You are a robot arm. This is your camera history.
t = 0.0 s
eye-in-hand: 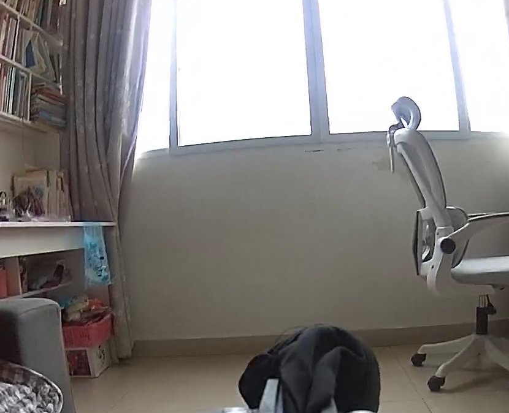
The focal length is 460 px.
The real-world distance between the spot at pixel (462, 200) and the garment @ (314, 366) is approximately 238 centimeters.
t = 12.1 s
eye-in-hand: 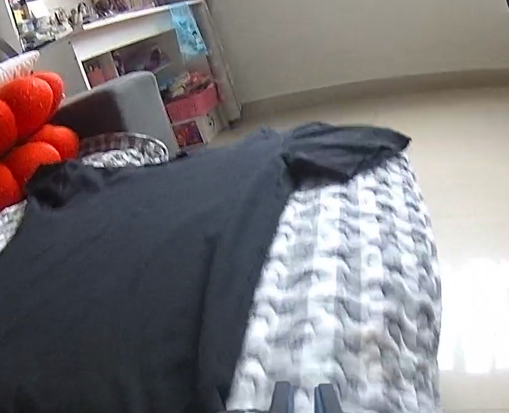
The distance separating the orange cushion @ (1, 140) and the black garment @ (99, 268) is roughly 58 centimeters.
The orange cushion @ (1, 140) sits 83 centimeters from the camera.
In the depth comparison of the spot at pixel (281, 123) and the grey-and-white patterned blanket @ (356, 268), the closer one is the grey-and-white patterned blanket @ (356, 268).
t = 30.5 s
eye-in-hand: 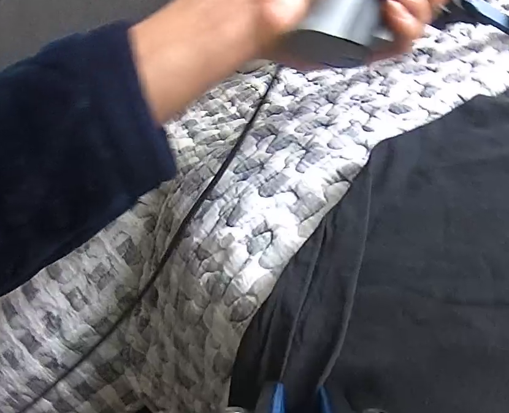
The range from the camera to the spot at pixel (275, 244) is 24 centimeters.
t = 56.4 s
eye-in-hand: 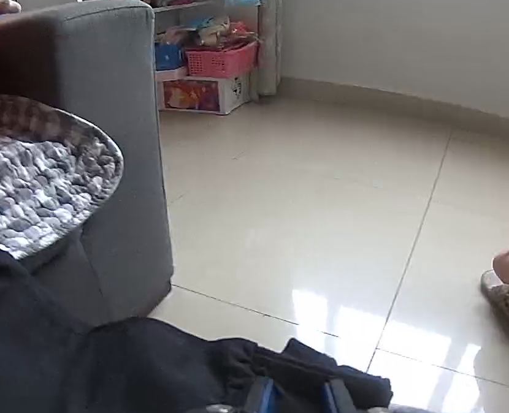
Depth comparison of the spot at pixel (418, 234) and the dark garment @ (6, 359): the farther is the spot at pixel (418, 234).
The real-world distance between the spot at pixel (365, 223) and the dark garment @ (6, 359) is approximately 99 centimeters.
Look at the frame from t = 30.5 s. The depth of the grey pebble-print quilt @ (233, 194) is 28 centimeters.
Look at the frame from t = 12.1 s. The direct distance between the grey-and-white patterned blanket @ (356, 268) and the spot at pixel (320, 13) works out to 220 centimeters.
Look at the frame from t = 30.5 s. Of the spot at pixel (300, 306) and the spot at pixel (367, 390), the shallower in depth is the spot at pixel (367, 390).
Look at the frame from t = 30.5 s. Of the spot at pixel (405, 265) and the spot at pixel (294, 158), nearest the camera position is the spot at pixel (405, 265).
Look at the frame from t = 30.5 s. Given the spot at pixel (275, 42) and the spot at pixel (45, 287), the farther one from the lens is the spot at pixel (45, 287).
